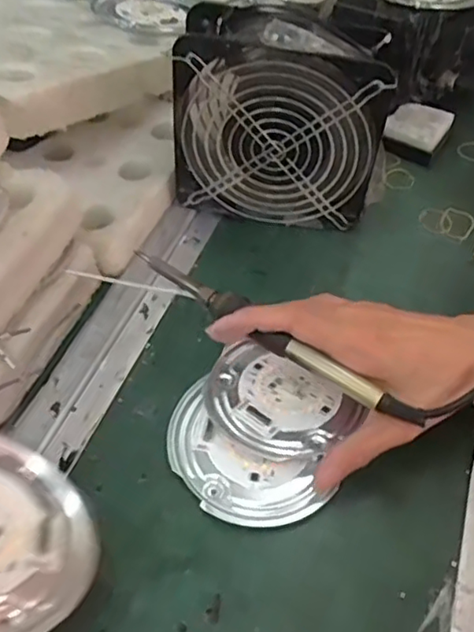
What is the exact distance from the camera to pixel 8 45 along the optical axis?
0.482m

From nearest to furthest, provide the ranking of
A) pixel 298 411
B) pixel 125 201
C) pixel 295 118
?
pixel 298 411 → pixel 295 118 → pixel 125 201

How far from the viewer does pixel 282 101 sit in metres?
0.412

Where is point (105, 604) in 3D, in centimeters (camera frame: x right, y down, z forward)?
(-6.5, 14.4, 31.7)

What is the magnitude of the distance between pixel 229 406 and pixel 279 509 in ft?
0.225

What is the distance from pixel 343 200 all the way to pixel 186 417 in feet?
0.699

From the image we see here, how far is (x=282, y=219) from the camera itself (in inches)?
19.47

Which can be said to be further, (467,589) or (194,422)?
(194,422)

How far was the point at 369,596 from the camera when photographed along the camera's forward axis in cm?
31.7

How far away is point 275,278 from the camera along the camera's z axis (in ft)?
1.528

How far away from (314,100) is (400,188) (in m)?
0.155

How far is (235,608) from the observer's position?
0.314 meters

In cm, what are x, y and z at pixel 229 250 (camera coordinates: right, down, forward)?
(-0.6, -5.2, 48.4)

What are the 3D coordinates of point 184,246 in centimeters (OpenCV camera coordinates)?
(-4.1, -5.5, 48.7)

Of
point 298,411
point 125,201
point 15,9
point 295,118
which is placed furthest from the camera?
point 15,9

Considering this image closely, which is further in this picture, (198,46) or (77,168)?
(77,168)

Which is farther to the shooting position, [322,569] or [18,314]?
[18,314]

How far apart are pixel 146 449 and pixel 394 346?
0.519ft

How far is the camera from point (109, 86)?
0.474 m

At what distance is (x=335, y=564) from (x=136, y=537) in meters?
0.107

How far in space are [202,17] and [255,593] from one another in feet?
1.214

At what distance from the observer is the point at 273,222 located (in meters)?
0.497

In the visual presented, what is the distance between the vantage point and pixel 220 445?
367 mm
